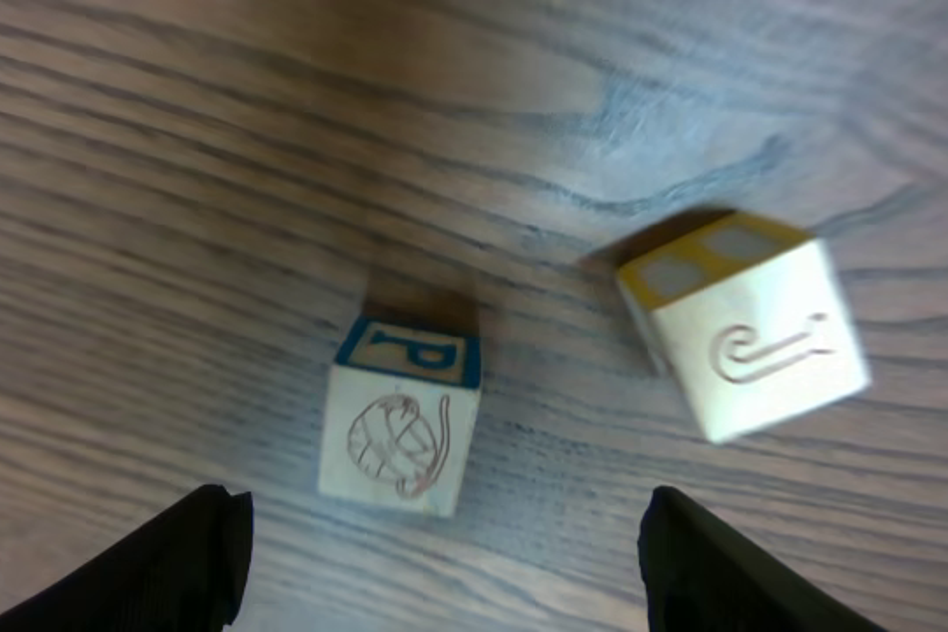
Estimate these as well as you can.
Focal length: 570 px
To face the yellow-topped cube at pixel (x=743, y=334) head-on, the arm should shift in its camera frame up.
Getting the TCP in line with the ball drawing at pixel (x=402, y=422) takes 4 mm left and 5 mm up.
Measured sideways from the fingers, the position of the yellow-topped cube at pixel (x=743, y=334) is 56 mm right.
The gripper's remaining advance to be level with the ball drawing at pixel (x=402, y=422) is 20 mm.
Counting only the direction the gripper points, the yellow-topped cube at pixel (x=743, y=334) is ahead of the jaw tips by 17 mm.
